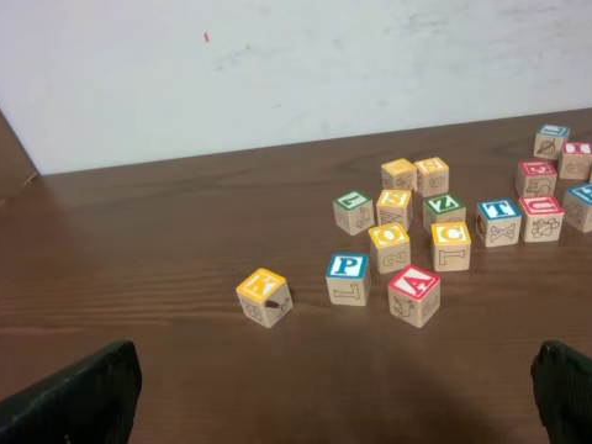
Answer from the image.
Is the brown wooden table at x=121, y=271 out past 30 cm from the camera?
yes

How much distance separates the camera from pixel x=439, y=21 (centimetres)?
50.4 cm

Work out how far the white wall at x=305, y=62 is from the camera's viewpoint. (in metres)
0.555 m

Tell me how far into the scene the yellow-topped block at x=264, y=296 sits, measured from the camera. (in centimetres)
31.0 cm

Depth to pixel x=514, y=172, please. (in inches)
17.3 in

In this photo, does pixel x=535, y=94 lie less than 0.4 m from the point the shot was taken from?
no

